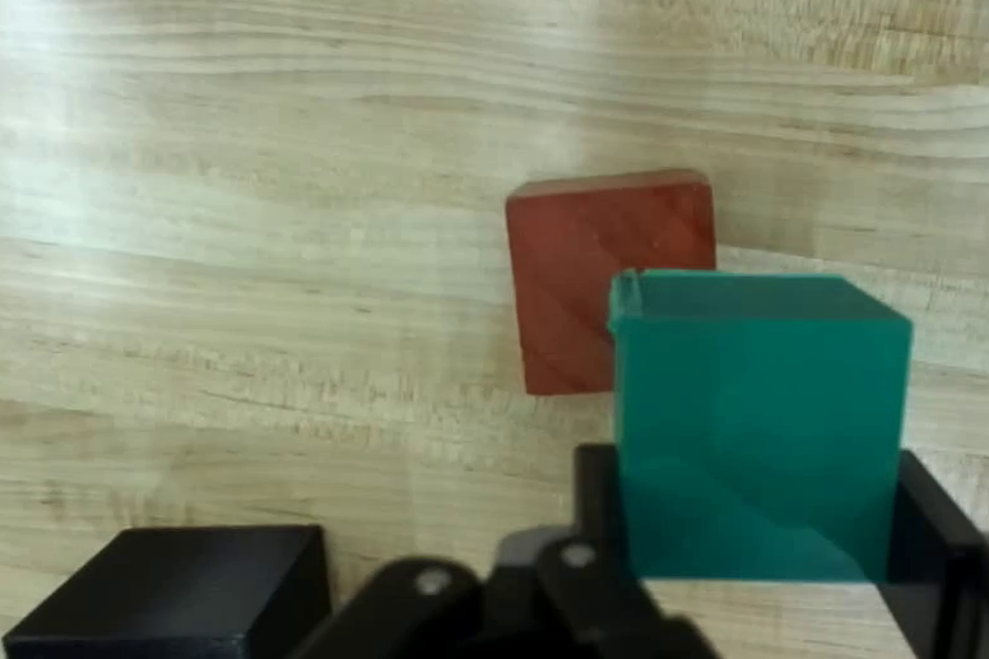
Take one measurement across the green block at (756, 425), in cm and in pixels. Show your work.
Real size ~ 4.5 cm
Endpoints: (615, 423), (901, 429)
Size in the image = sqrt((901 - 615)**2 + (429 - 423)**2) = 286 px
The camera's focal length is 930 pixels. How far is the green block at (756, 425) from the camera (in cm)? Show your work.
Distance = focal length * real size / size in the image = 930 * 4.5 / 286 = 14.6 cm
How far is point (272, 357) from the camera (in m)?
0.288
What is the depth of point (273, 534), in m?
0.298
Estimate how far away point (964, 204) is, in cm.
26.5
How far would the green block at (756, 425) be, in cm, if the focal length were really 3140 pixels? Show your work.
Distance = focal length * real size / size in the image = 3140 * 4.5 / 286 = 49.4 cm
